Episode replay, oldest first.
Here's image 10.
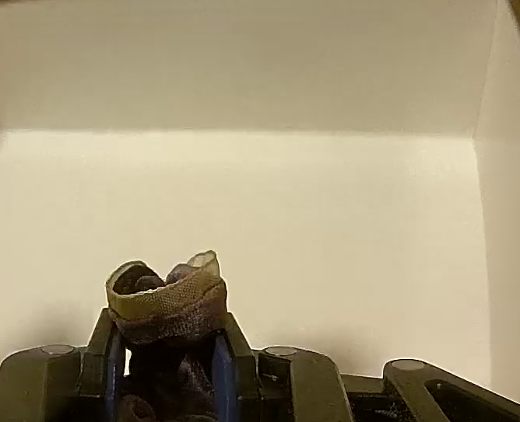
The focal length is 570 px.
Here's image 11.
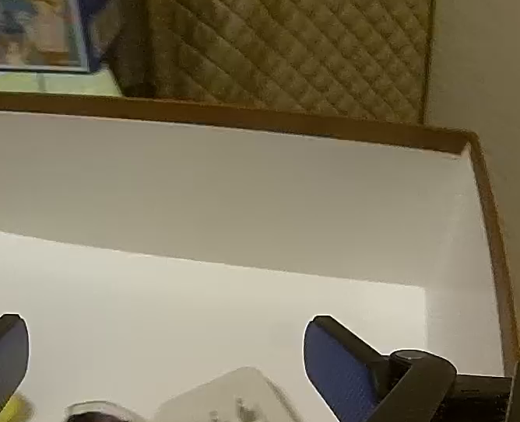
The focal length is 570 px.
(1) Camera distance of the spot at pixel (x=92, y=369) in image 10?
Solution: 3.9 inches
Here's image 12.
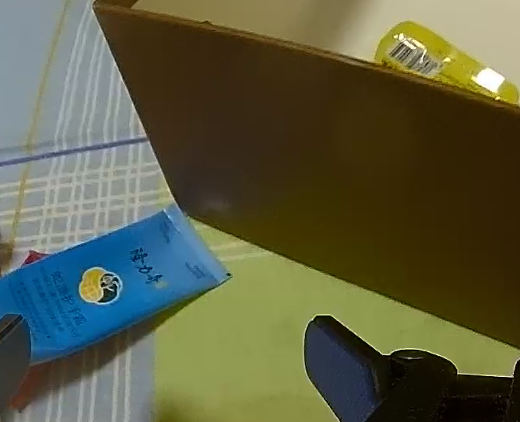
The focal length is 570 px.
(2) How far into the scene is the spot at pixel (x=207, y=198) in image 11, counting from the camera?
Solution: 12.7 inches
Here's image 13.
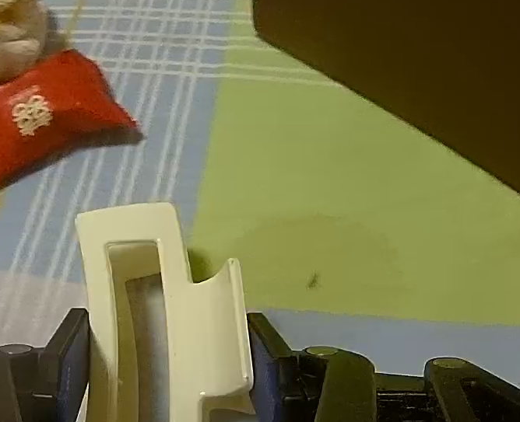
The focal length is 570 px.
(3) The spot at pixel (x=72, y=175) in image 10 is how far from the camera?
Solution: 13.6 inches
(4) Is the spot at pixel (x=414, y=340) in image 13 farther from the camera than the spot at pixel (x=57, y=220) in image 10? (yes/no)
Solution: No
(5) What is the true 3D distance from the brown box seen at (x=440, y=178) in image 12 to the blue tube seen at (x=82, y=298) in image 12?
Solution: 5.8 inches
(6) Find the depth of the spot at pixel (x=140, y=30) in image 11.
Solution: 24.0 inches
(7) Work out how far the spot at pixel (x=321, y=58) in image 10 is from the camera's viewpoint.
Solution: 11.5 inches
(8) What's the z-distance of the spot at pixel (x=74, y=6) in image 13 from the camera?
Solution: 10.4 inches
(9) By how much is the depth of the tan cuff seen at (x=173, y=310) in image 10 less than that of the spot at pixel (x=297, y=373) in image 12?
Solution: 3.8 inches
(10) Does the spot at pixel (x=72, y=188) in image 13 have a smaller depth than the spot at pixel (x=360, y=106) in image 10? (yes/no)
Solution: Yes
